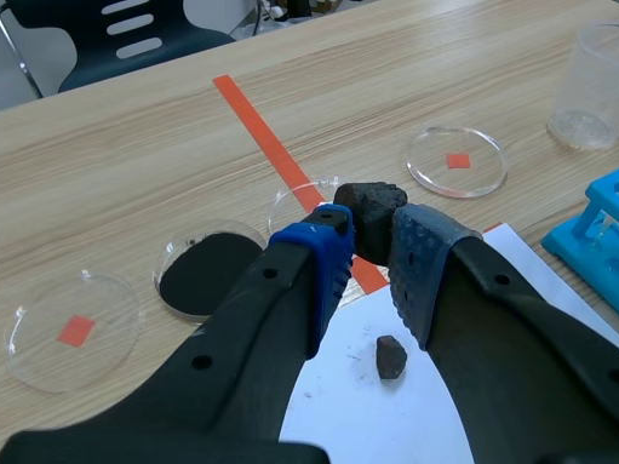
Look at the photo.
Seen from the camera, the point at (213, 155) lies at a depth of 450 mm.
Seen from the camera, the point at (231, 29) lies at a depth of 1919 mm.
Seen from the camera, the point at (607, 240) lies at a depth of 356 mm.
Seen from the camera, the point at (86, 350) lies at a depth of 326 mm.
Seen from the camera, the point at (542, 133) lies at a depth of 459 mm.
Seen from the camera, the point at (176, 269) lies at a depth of 365 mm.
